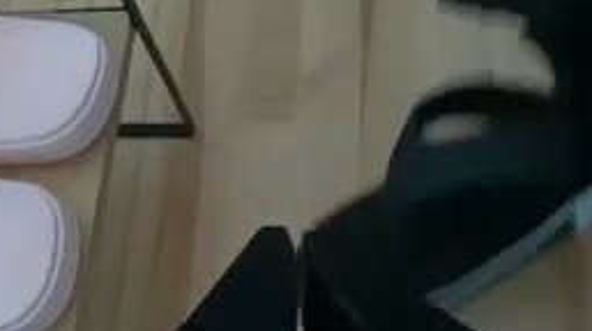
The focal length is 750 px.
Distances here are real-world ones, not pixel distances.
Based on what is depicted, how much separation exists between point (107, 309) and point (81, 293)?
5.92 inches

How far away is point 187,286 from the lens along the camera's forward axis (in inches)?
20.03

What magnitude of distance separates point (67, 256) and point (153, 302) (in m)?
0.17

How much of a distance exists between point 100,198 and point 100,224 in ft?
0.04

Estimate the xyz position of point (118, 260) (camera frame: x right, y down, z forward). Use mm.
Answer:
(-126, 68, 521)

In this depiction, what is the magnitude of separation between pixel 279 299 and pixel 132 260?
45.7 centimetres

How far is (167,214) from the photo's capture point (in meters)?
0.53

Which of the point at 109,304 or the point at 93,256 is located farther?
the point at 109,304

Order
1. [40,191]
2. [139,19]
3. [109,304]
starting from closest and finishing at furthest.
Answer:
1. [40,191]
2. [139,19]
3. [109,304]

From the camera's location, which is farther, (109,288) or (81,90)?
(109,288)

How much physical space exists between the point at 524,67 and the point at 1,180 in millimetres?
371

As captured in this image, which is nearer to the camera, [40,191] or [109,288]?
[40,191]

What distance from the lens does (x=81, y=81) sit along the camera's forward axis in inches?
14.53

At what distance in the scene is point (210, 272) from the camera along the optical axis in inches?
20.12

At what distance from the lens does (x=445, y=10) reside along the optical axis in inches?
22.70

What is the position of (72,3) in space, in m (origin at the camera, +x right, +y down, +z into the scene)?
(-0.138, -0.100, 0.445)

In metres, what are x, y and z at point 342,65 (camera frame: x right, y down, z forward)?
(0.033, -0.076, 0.568)

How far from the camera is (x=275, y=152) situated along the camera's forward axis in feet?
1.79

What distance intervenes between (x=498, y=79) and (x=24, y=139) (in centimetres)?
33.8

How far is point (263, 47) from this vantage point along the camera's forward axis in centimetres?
58.5

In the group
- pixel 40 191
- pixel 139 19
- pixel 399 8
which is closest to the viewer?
pixel 40 191

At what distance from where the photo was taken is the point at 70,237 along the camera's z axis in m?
0.35

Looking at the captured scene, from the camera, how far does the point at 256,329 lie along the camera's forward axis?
0.241ft
